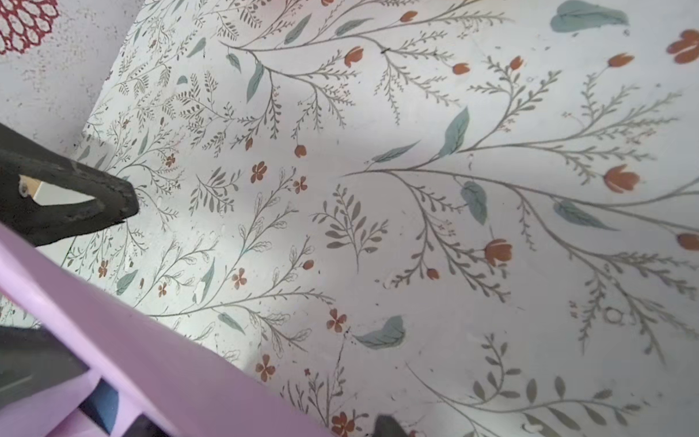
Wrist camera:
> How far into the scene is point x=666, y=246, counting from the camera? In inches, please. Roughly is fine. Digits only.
7
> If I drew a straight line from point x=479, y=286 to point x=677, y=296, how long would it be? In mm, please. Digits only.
64
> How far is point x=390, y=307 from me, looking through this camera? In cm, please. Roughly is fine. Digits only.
21
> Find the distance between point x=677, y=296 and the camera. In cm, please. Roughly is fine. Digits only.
17
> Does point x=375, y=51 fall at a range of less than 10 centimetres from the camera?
nope
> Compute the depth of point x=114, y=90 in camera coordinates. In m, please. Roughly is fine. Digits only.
0.49
